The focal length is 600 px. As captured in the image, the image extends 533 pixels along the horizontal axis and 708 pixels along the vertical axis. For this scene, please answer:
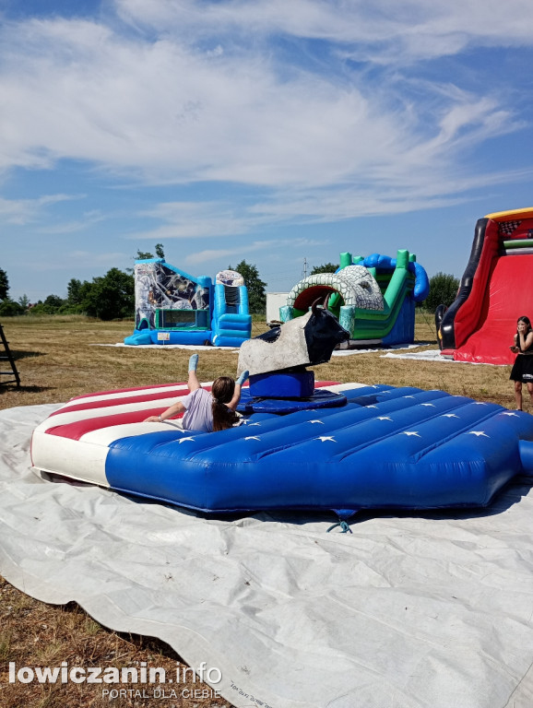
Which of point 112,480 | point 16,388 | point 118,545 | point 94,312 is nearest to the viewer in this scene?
point 118,545

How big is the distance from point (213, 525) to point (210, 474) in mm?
244

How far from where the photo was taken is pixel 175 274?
18156 mm

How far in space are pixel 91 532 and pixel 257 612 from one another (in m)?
1.08

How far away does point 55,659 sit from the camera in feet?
6.56

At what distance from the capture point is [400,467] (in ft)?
10.1

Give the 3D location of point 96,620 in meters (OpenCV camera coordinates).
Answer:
(-0.62, 0.97, 2.17)

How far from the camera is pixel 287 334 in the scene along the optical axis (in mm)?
4281

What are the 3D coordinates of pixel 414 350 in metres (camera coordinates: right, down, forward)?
(3.62, -0.08, 14.66)

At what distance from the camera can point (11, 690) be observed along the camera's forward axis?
71.7 inches

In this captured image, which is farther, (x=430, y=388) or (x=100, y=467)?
(x=430, y=388)

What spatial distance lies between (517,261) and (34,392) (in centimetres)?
911

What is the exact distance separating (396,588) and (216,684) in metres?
0.85

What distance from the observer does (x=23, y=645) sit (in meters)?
2.08

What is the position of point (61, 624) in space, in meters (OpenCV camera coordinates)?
(-0.75, 0.99, 2.20)

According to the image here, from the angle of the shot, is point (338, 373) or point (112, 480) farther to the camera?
point (338, 373)

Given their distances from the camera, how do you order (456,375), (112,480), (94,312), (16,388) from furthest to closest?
(94,312) → (456,375) → (16,388) → (112,480)

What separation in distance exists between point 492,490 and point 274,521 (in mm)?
1200

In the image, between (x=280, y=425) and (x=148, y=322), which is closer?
(x=280, y=425)

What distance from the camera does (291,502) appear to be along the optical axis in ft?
10.1

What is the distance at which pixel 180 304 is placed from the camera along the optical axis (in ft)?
59.2

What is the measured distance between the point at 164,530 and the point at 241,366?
67.7 inches

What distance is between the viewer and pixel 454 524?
10.1ft
